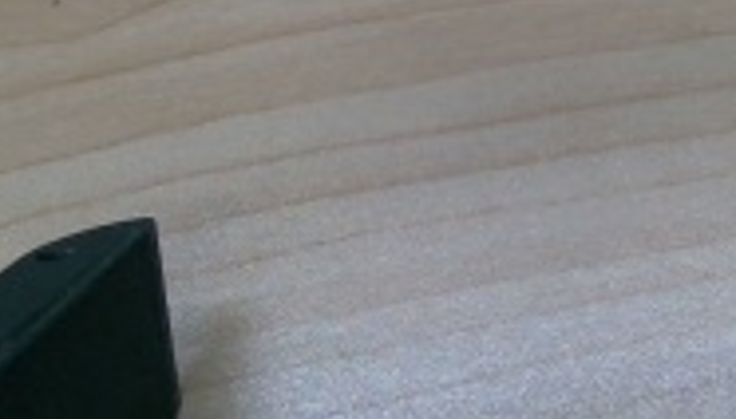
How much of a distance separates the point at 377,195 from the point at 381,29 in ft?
0.064

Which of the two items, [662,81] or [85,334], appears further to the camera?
[662,81]

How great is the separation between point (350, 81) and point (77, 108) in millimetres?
28

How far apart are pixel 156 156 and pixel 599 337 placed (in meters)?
0.046

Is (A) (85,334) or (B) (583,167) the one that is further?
(B) (583,167)

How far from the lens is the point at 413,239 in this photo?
8.0 centimetres

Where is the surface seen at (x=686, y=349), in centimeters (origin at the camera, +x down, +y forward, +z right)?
(1.2, 7.2, 2.8)

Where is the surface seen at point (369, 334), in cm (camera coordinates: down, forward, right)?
(1.1, 7.7, 0.0)

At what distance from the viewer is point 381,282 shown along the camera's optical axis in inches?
3.10

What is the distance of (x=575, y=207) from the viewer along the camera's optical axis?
0.079 meters

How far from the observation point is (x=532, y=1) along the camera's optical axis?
90mm

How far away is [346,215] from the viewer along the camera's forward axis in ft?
0.270

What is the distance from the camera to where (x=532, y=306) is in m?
0.076

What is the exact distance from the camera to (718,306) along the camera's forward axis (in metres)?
0.073

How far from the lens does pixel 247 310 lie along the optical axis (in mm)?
79

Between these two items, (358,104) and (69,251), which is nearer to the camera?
(69,251)

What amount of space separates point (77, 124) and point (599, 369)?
0.056 metres

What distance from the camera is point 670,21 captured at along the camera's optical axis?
0.087m

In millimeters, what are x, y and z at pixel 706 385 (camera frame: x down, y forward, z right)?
(15, 70, 29)

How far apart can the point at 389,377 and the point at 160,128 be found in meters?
0.035

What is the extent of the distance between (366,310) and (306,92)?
24 mm
